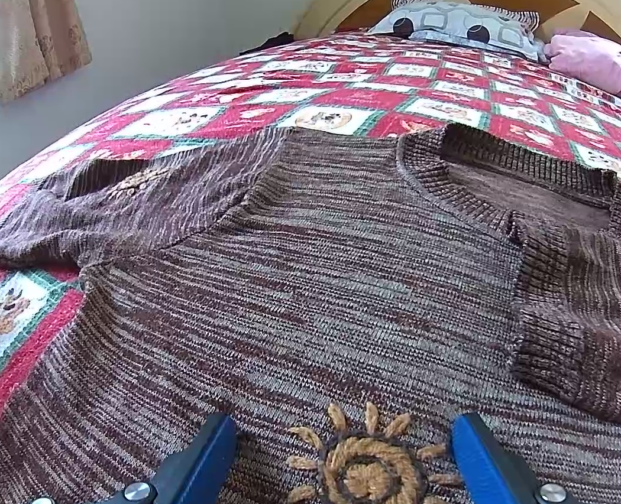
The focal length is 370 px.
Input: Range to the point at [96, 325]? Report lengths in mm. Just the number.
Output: 145
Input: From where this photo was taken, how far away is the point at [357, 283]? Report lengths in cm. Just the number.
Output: 15.7
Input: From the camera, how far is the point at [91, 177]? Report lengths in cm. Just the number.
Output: 28.9
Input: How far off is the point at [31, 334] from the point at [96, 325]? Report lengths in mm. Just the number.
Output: 60
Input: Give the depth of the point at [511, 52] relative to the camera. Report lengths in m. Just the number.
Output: 0.952
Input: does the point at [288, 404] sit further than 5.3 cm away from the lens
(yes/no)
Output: yes
